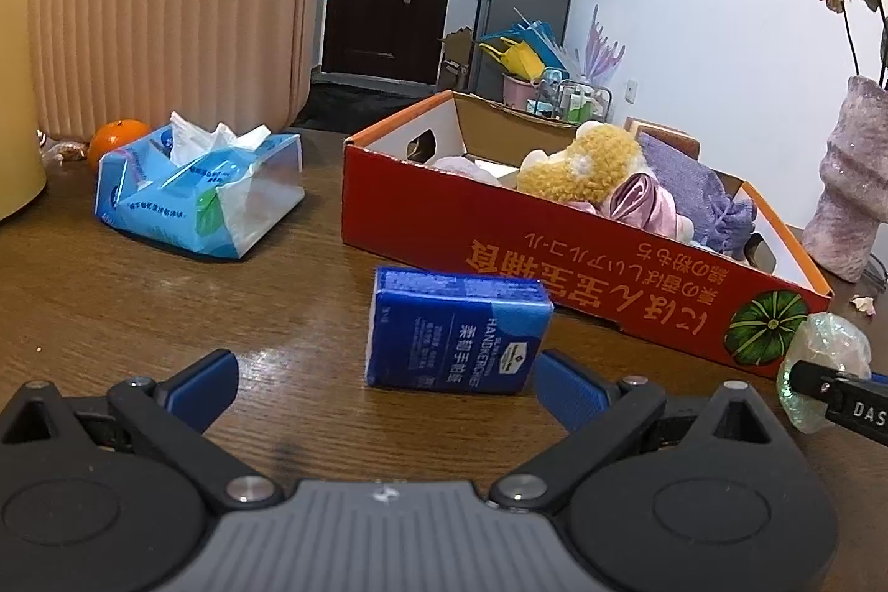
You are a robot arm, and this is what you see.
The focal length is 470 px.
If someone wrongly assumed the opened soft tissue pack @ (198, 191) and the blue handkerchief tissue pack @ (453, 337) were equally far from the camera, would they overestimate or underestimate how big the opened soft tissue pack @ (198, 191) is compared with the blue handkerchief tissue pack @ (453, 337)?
Underestimate
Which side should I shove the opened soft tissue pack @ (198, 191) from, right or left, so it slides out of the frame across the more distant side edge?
Left
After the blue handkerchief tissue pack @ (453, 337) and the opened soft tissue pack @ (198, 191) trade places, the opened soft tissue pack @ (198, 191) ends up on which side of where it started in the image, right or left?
Right
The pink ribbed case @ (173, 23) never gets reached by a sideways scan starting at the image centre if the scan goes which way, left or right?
Right
